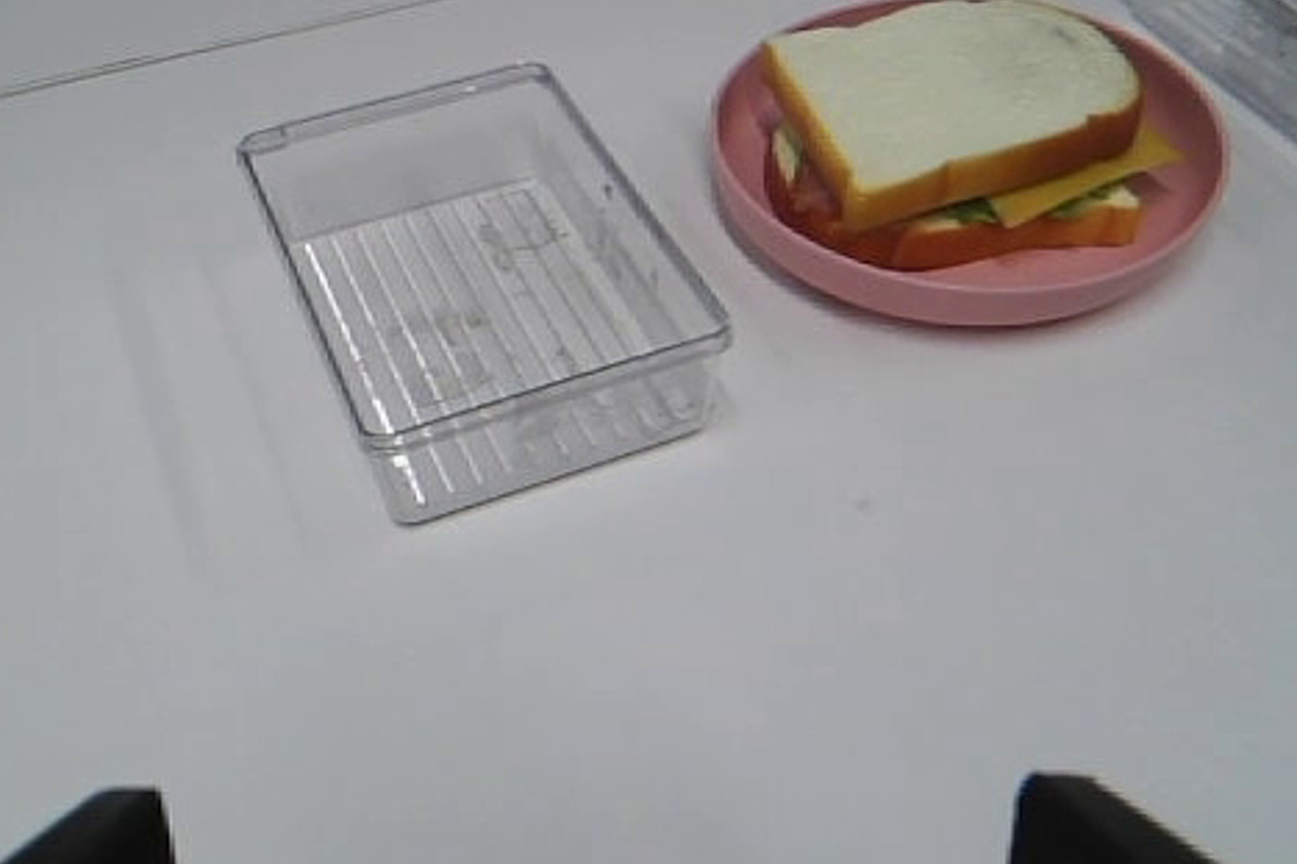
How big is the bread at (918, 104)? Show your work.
Physical size ≈ 13.7 cm
Opposite edges: (799, 139), (1117, 48)
Size in the image = √((1117 - 799)² + (139 - 48)²) = 331 px
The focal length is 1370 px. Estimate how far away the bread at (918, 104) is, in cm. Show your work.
Distance = focal length × physical size / size in the image = 1370 × 13.7 / 331 = 56.7 cm
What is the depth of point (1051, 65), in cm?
55.4
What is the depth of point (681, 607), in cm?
44.9
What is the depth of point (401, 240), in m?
0.580
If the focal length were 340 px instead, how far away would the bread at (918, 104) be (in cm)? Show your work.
Distance = focal length × physical size / size in the image = 340 × 13.7 / 331 = 14.1 cm
